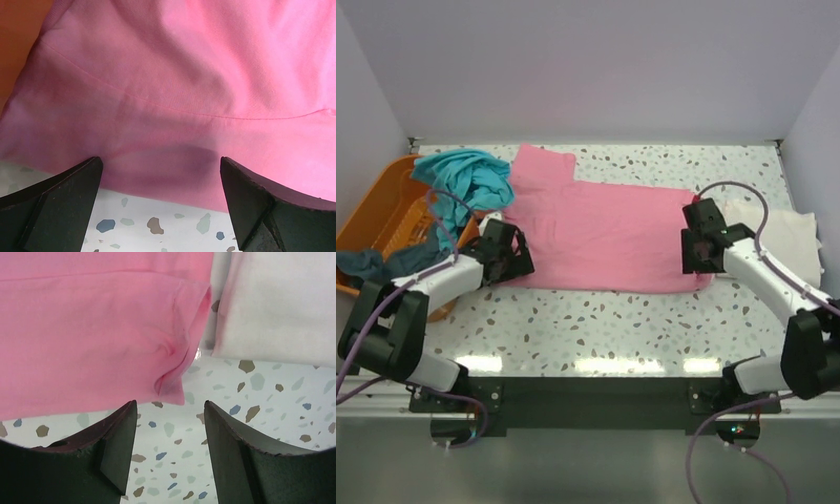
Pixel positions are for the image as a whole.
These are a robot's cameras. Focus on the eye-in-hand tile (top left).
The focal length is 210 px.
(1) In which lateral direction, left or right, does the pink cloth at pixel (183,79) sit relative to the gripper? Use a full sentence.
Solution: To bring the tool in line with the pink cloth at pixel (183,79), nudge it right.
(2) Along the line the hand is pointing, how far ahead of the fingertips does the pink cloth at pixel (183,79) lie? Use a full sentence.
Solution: The along-axis distance from the fingertips to the pink cloth at pixel (183,79) works out to 4 cm.
